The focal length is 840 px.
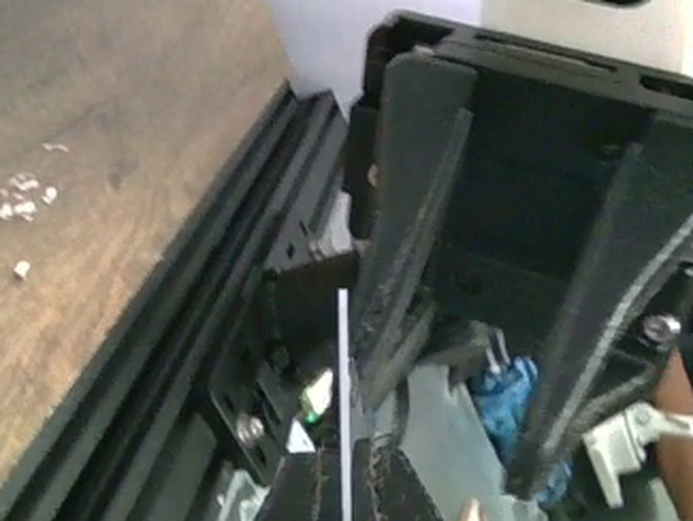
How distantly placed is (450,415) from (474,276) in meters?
0.596

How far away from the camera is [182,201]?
450 mm

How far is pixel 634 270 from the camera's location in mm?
147

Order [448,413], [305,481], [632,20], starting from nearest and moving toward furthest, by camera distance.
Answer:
1. [305,481]
2. [632,20]
3. [448,413]

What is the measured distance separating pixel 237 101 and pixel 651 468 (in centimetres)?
117.0

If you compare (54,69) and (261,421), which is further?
(261,421)

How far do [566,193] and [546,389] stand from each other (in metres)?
0.068

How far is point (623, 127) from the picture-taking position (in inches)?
6.85

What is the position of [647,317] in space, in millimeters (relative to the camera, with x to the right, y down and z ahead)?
(66, 12, 184)

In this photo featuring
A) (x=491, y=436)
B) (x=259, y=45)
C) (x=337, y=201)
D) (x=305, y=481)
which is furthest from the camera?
(x=491, y=436)

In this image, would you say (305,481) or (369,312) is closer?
(305,481)

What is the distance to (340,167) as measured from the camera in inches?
27.73

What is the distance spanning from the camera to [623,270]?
0.147 m

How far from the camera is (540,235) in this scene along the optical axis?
0.651 ft

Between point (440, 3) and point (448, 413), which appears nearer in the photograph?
point (440, 3)

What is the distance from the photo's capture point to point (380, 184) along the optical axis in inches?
6.38

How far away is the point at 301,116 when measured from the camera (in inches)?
26.29

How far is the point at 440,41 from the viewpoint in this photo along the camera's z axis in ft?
0.656

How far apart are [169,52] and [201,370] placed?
19.4 cm

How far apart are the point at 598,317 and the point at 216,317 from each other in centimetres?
31.6

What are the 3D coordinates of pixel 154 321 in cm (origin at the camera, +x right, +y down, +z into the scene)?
(-9.0, 2.8, 39.4)

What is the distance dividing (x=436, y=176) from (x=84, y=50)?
292mm

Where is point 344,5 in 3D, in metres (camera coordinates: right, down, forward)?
(-0.002, -0.217, 0.698)
